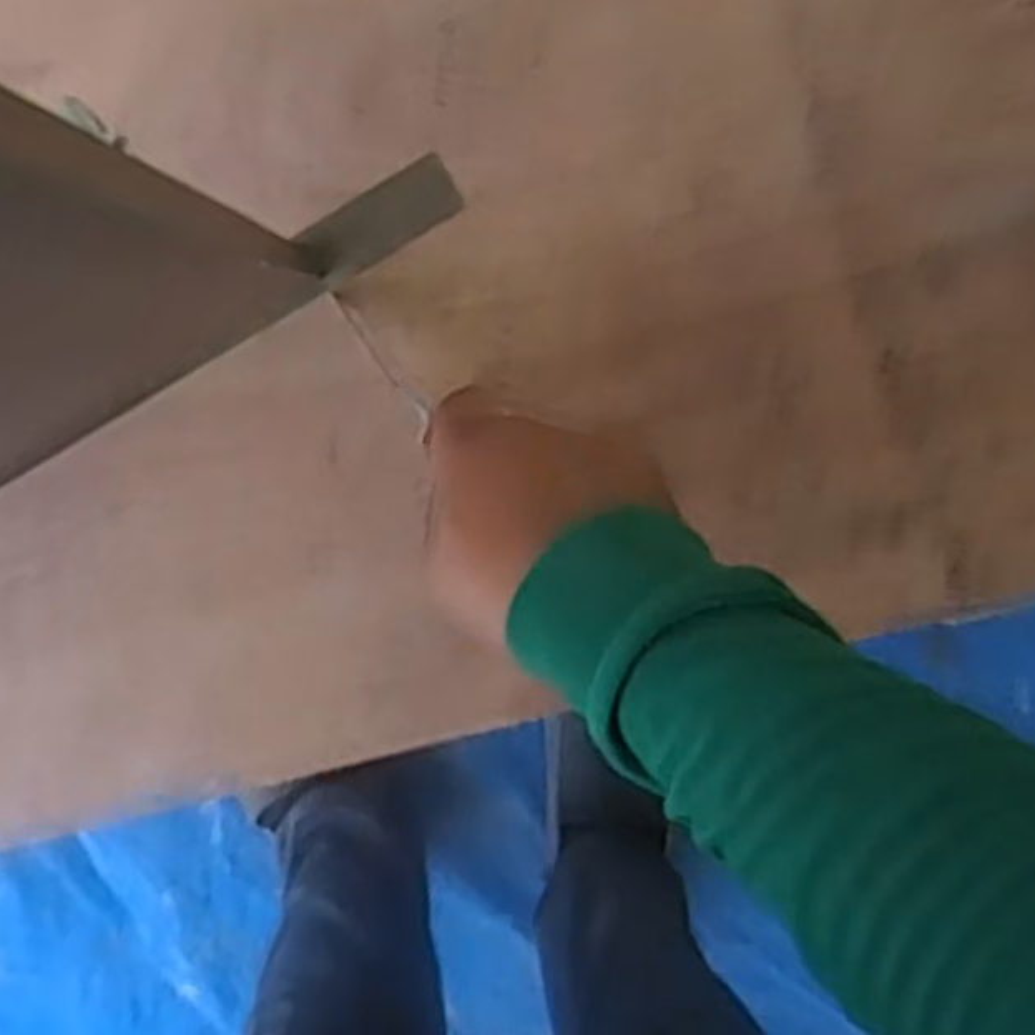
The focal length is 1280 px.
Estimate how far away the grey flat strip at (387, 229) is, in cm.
56.4
